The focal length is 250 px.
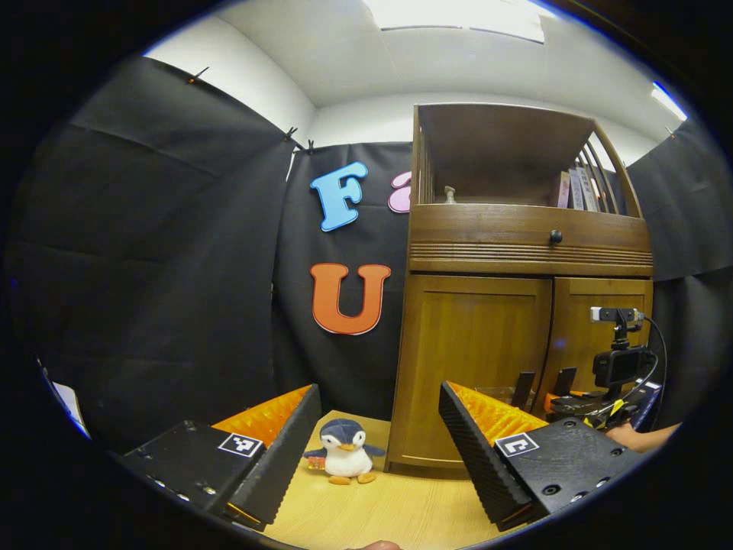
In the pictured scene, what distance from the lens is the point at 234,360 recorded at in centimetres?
71.3

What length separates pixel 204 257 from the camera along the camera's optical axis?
2.155 feet

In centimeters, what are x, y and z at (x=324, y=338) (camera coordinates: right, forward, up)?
(-16.7, 90.6, -27.8)

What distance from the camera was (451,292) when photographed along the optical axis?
409 mm

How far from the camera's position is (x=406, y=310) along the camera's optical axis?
1.406ft

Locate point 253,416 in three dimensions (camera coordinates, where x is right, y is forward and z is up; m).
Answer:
(-0.059, 0.094, -0.080)

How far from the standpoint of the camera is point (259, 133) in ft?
2.59

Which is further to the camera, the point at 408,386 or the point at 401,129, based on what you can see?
the point at 401,129

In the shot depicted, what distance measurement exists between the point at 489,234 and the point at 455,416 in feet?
1.26

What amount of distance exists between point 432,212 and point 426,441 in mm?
543

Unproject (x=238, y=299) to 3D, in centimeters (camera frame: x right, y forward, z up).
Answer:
(-44.4, 76.0, -9.5)

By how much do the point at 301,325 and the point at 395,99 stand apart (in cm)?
191.4

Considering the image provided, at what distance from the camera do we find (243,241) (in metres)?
0.78

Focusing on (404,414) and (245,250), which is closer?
(404,414)

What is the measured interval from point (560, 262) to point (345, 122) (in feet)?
6.02

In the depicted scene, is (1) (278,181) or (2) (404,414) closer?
(2) (404,414)

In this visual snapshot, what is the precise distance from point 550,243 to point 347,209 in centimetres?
77.1

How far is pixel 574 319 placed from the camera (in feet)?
1.07

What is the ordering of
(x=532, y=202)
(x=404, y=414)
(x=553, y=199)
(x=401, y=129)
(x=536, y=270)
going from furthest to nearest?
(x=401, y=129), (x=532, y=202), (x=553, y=199), (x=404, y=414), (x=536, y=270)

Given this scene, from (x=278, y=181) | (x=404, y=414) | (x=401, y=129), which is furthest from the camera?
(x=401, y=129)

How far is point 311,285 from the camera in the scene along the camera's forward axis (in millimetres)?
940

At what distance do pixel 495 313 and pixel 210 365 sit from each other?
829 millimetres

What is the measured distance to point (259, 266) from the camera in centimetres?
84.0
